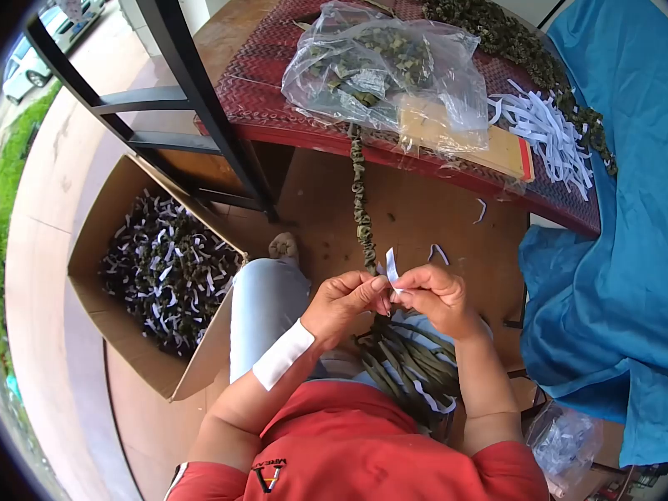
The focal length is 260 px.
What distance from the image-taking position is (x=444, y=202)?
2.853 feet

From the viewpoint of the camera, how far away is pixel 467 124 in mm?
289

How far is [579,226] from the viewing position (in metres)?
0.35

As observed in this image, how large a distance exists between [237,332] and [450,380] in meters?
0.38

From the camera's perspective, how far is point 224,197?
737 mm

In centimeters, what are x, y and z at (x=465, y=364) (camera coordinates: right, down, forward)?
(17.0, 15.3, 28.6)

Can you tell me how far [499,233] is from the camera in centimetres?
86.3

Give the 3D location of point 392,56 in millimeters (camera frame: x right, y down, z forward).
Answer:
(96, -345, 355)

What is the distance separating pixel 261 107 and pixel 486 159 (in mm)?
353

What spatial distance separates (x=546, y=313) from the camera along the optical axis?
541 millimetres

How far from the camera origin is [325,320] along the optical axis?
0.914ft

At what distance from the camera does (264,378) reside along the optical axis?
27.4 cm

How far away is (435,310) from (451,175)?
211 millimetres

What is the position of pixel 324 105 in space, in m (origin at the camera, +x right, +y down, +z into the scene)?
(-0.017, -0.210, 0.332)

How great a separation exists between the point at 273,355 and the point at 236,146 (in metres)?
0.32

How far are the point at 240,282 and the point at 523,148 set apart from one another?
54.4 cm

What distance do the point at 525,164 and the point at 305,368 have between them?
46.3 centimetres

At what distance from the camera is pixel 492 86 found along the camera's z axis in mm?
370
